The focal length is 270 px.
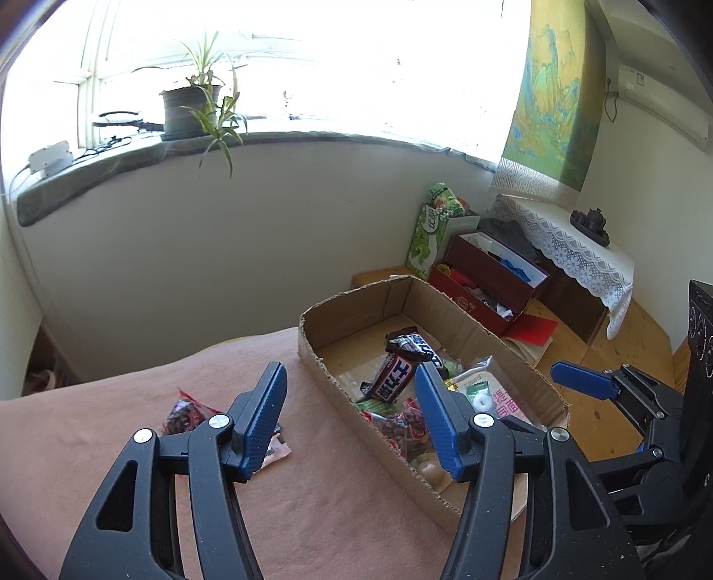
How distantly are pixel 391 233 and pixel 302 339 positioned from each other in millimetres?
677

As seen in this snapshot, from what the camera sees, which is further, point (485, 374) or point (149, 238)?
point (149, 238)

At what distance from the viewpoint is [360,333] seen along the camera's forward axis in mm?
332

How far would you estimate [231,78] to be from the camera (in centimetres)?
37.0

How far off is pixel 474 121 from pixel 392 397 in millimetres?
2156

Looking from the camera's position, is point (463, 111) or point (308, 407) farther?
point (463, 111)

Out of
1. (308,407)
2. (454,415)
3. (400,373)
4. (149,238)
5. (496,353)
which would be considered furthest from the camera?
(149,238)

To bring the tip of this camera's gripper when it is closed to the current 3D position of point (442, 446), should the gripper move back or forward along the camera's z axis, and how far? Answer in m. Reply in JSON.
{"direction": "back", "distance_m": 0.056}

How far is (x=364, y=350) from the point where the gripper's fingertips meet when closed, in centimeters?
18.3

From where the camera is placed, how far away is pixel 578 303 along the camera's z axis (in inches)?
39.43

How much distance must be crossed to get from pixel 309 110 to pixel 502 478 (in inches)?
57.99

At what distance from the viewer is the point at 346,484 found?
0.194 metres

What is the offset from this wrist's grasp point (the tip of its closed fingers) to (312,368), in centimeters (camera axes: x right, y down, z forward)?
(-3.7, 3.4, 12.5)

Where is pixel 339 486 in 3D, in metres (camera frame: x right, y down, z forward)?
(-0.010, 0.160, 0.191)

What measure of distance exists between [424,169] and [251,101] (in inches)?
34.34

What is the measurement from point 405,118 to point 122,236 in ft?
5.280

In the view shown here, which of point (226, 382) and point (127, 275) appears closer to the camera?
point (226, 382)

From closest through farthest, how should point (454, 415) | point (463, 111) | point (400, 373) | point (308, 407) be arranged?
point (454, 415) → point (400, 373) → point (308, 407) → point (463, 111)

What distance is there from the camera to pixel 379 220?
0.795 m

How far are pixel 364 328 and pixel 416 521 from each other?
230 mm

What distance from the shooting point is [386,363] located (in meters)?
0.232

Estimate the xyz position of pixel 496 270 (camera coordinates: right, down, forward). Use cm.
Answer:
(42.0, -7.6, 71.4)

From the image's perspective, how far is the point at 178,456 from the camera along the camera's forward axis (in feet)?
0.202

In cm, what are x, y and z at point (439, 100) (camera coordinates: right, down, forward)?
(57.9, -129.3, 140.4)

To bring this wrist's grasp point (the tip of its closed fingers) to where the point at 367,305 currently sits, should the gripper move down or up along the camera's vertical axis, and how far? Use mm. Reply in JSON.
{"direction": "up", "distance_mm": 25}

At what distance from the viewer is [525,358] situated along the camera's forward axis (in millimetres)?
672

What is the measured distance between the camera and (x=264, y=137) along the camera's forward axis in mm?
492
